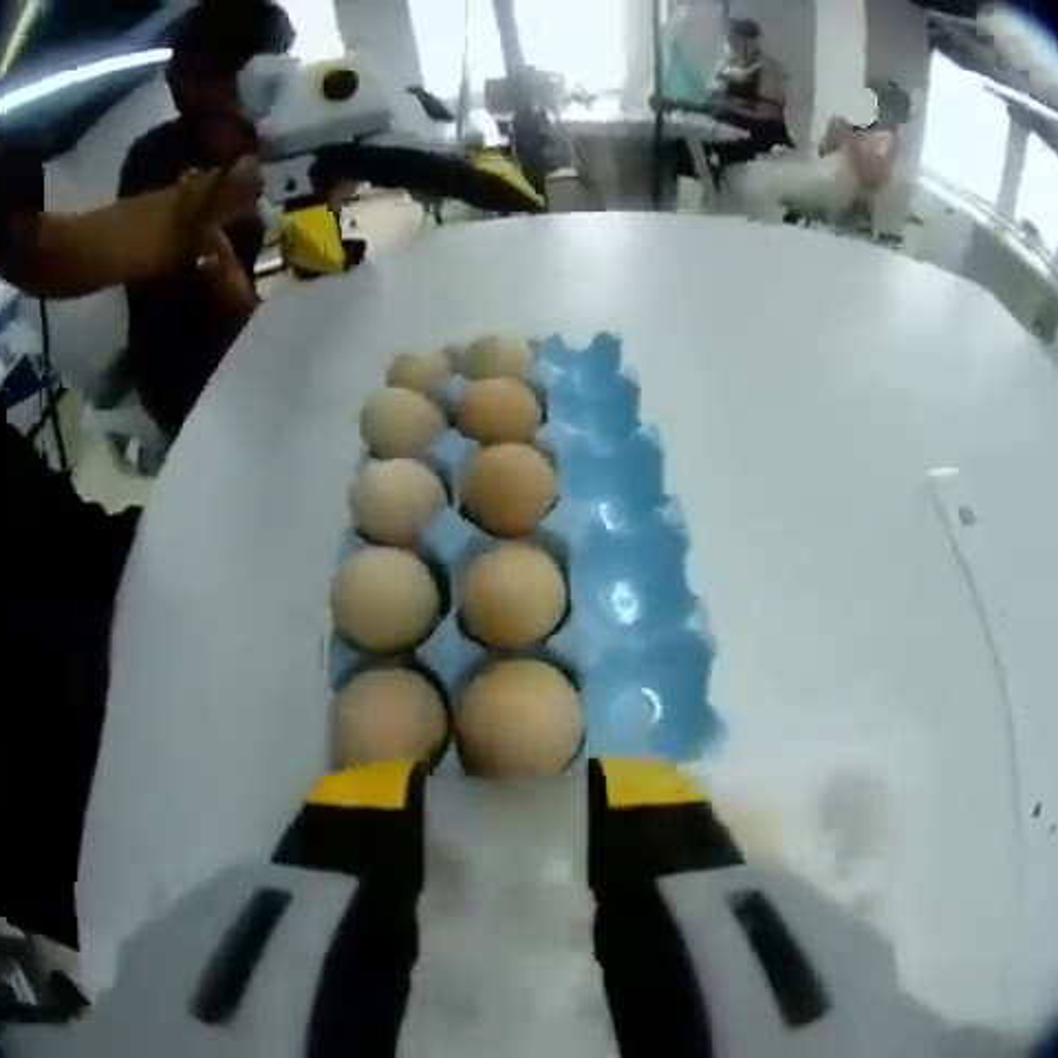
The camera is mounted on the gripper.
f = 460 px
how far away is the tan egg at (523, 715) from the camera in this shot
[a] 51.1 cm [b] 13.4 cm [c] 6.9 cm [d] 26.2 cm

b

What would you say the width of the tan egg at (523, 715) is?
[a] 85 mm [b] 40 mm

b

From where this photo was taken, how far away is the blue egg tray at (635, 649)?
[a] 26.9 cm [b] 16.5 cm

b

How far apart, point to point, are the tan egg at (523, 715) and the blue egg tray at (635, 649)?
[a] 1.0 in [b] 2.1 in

b

